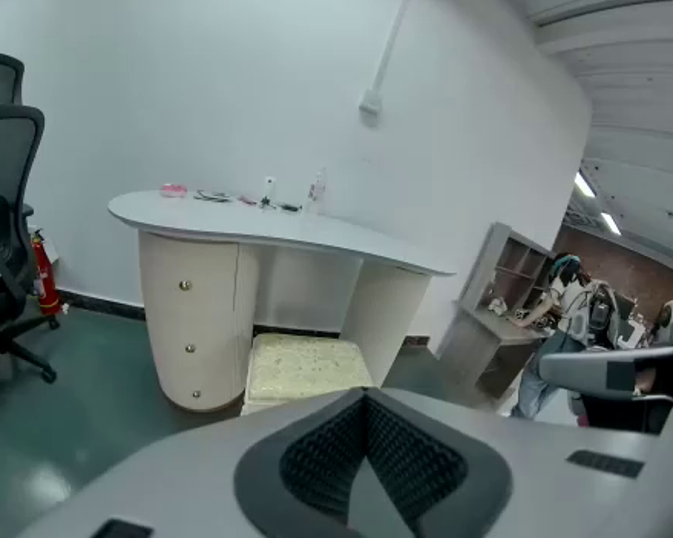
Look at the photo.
Which one is more distant from the lens: the spot at pixel <239, 304> or the spot at pixel <482, 104>?
Answer: the spot at pixel <482, 104>
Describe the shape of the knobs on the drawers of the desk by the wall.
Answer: Small and round
closest to cam between the stool near <305, 365> and the spot at pixel <436, 71>?
Answer: the stool near <305, 365>
What's the camera's distance to the spot at pixel <492, 203> in centimeters? A rough figure will do.
Answer: approx. 124cm
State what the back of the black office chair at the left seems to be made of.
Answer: It seems to be made of black mesh stretched over a plastic frame.
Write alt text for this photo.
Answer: A tilted view of a room with a curved white desk against a white wall, a padded seat beneath it, and people working in the background at right.
